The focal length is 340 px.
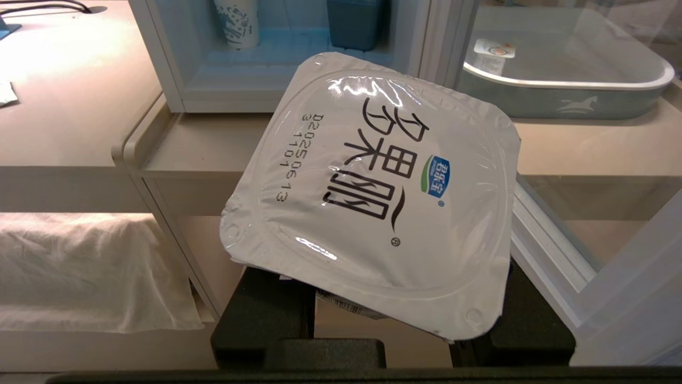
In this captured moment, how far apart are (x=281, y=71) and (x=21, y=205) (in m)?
0.43

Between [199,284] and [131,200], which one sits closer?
[131,200]

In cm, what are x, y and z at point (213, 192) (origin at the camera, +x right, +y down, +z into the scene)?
(-17.8, -0.2, 48.3)

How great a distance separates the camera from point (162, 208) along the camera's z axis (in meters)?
0.53

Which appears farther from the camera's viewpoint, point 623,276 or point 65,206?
point 65,206

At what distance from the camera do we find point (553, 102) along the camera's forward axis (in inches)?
20.73

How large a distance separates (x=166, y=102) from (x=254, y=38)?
179mm

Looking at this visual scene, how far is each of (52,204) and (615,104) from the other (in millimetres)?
858

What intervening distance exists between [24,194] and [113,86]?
8.91 inches

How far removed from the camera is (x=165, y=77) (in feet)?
1.57

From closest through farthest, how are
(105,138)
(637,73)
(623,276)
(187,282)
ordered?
(623,276) < (105,138) < (637,73) < (187,282)

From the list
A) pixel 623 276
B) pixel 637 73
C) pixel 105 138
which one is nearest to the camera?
pixel 623 276

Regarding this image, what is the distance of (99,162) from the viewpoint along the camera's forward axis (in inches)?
18.10

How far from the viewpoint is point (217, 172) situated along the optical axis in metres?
0.46

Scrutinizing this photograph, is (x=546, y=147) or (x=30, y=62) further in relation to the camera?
(x=30, y=62)

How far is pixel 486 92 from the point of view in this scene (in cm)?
54.5

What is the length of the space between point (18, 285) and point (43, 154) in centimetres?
57.4

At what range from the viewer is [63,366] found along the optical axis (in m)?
1.02

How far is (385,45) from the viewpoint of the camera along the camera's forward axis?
1.860 ft

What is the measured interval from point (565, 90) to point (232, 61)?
0.51m

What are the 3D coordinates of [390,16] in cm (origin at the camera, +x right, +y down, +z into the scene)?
(7.7, -28.1, 55.1)

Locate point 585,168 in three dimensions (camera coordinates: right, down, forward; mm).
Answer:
(332, -34, 469)

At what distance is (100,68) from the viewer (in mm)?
652
